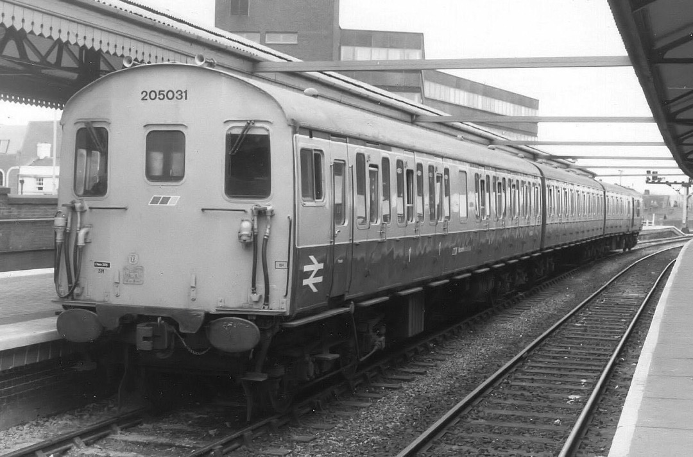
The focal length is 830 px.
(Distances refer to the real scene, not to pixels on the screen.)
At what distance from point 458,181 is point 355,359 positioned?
459cm

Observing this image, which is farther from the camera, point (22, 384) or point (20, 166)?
point (20, 166)

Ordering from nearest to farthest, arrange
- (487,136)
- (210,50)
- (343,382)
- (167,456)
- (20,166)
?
(167,456) < (343,382) < (210,50) < (487,136) < (20,166)

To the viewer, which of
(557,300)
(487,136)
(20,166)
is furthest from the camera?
(20,166)

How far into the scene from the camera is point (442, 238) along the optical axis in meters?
12.7

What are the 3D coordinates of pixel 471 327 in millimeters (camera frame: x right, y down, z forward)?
(2313, 1834, 15328)

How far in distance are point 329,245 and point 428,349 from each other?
15.5ft

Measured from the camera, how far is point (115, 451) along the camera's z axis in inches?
299

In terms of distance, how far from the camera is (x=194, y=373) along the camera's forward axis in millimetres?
8352

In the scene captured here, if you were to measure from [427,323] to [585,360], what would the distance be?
333 cm

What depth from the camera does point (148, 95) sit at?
8.14 metres

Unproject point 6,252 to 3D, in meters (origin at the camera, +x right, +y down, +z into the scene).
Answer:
(-6.60, 0.47, 16.16)

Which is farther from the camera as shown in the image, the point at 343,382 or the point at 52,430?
the point at 343,382

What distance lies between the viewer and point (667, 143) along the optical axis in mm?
23062

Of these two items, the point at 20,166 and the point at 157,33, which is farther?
the point at 20,166

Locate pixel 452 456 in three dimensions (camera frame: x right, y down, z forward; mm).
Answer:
(970, 2100, 7641)

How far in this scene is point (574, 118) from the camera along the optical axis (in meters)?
23.4

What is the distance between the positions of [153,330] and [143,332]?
10cm

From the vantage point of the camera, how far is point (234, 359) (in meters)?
8.12

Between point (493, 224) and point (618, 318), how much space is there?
351 cm

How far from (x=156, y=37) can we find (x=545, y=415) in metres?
6.81

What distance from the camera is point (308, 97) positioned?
8.95 metres

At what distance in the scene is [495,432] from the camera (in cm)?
852
